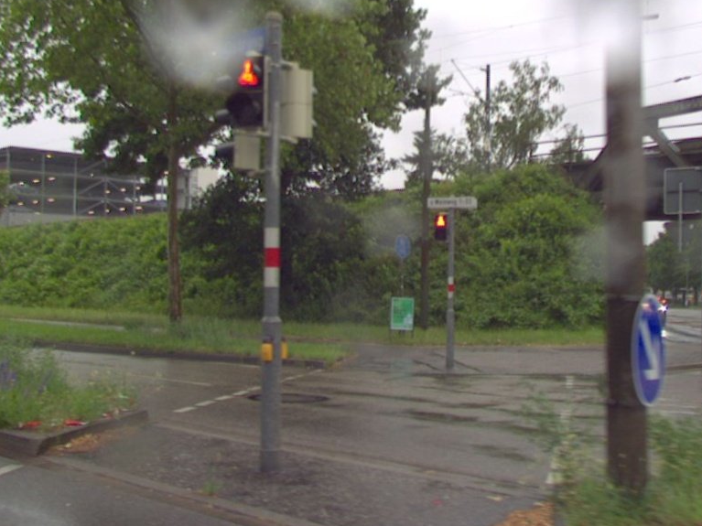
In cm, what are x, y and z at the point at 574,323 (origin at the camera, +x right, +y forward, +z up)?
(697, 2833, -184)

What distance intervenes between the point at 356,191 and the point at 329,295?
162 inches

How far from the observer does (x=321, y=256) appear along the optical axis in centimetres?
3395

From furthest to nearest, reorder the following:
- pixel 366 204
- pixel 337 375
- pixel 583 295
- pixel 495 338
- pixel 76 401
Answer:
1. pixel 366 204
2. pixel 583 295
3. pixel 495 338
4. pixel 337 375
5. pixel 76 401

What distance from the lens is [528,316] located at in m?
28.5

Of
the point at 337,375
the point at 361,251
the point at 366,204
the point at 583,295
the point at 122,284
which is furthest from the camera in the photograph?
the point at 122,284

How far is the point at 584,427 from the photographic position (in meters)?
10.2

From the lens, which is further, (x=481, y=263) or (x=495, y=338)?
(x=481, y=263)

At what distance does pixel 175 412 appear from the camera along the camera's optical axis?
1091 centimetres

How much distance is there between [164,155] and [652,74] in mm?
22708

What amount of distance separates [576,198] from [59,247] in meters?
34.5

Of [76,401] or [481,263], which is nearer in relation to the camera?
[76,401]

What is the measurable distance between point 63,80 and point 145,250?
2918 cm

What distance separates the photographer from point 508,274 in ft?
100.0

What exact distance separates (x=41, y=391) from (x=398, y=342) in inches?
610

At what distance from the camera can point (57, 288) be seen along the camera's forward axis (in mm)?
50426

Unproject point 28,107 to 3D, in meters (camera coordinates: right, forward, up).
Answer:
(-8.96, 25.65, 4.20)

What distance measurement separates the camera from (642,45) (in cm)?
492

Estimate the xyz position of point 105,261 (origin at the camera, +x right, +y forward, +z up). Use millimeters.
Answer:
(-13677, 51240, 70)

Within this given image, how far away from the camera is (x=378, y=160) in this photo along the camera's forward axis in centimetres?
3526

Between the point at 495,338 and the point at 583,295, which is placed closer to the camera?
the point at 495,338

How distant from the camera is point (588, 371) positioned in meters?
18.7

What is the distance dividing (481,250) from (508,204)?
393 centimetres
